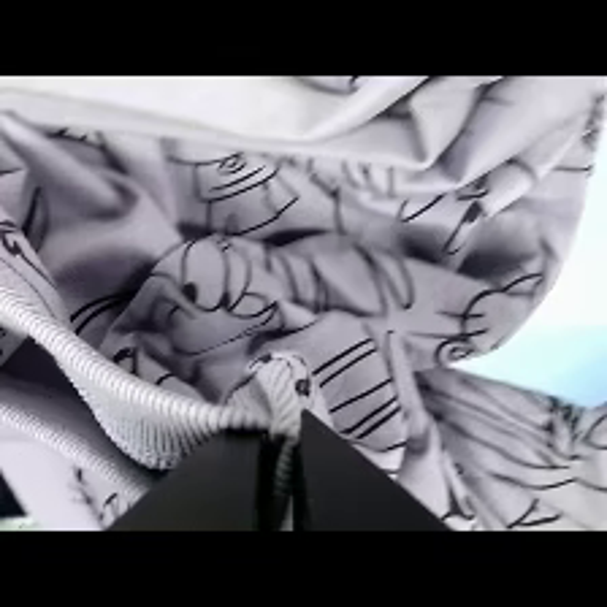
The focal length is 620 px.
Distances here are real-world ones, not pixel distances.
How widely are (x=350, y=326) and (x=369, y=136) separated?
3.44 inches

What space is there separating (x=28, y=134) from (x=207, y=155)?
0.274 feet

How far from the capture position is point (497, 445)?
0.318m

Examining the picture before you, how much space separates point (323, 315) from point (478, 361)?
0.090 metres

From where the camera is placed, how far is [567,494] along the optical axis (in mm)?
318

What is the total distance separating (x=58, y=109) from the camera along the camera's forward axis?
289 millimetres

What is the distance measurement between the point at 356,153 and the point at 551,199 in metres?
0.112

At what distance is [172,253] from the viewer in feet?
1.006

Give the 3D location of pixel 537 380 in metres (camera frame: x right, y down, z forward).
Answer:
(0.153, 0.025, 0.348)

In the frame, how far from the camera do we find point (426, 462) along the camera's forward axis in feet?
0.988

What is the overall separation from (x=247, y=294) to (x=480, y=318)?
0.372 feet

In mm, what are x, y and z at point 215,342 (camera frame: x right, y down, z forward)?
(-24, 3, 306)

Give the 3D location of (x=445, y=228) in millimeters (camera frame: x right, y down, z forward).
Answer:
(88, -52, 301)

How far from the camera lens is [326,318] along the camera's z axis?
0.991 ft

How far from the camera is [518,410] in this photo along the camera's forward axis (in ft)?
1.044

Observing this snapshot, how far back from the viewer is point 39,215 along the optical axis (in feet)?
0.975

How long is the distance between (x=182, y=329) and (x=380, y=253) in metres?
0.105

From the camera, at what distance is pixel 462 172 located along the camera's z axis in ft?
0.928
